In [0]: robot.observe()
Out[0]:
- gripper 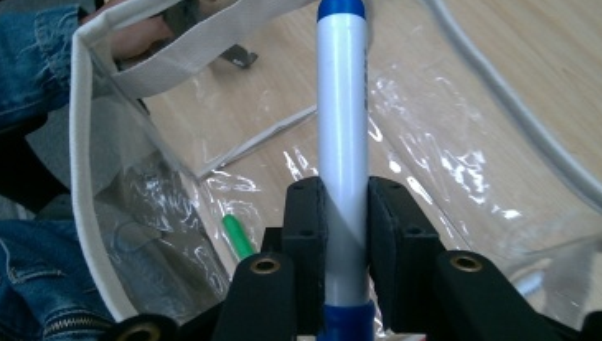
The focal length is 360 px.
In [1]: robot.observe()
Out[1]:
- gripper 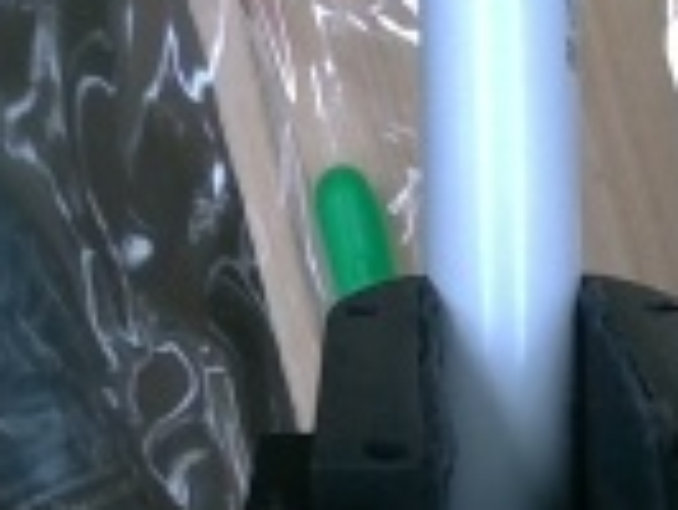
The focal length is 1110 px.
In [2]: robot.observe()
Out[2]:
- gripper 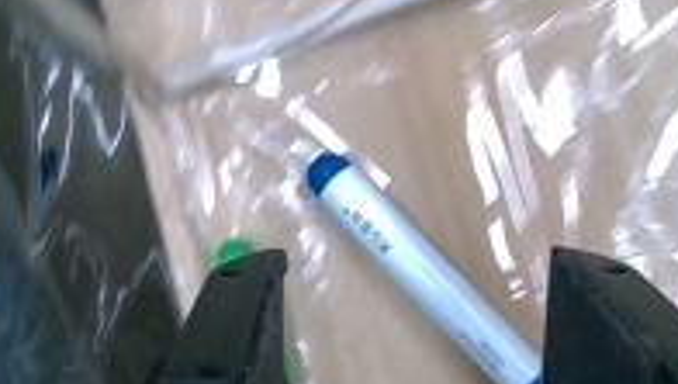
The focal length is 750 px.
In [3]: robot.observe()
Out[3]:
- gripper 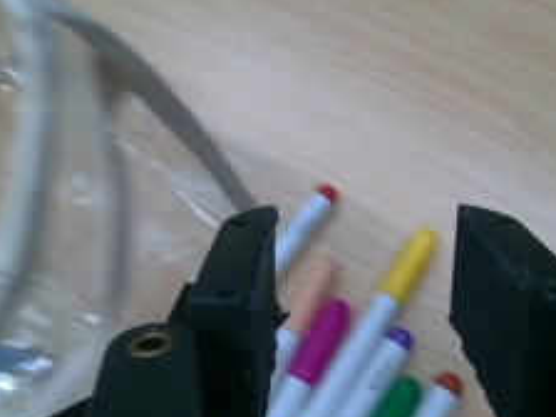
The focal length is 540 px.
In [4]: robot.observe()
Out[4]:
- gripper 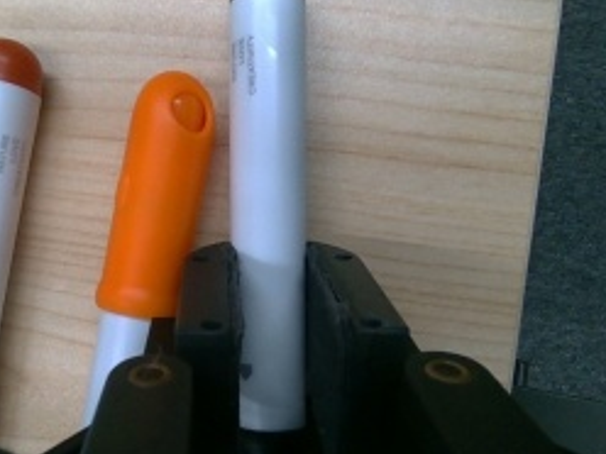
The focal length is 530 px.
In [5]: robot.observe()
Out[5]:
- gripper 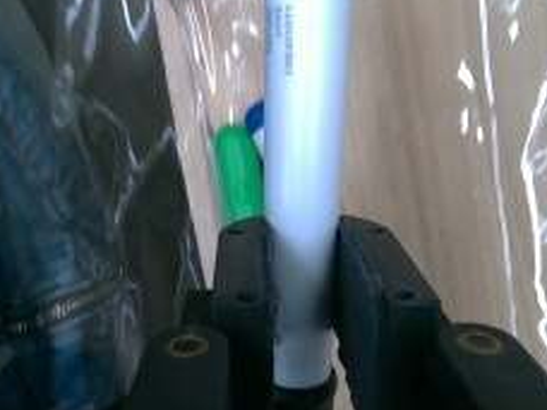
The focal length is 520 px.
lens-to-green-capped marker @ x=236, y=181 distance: 182 millimetres
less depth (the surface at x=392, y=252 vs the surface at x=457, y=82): the surface at x=392, y=252
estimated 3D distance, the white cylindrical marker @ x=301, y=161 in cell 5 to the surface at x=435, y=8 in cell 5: 120 millimetres
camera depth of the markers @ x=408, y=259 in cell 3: 290 millimetres
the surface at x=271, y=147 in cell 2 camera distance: 240 millimetres
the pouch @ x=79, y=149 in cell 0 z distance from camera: 160 millimetres
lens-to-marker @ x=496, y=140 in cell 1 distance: 116 millimetres
